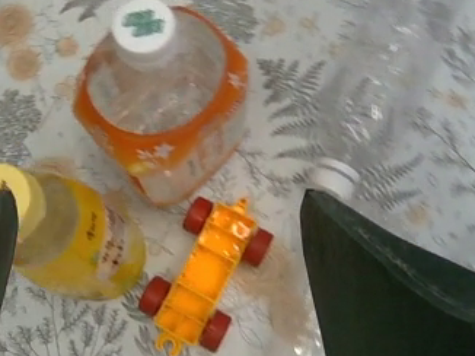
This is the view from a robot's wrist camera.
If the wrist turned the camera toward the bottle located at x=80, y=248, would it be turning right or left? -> left
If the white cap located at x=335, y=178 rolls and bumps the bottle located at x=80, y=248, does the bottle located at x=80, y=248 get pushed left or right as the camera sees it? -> left
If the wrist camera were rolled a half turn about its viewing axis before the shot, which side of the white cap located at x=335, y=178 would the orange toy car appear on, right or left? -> right
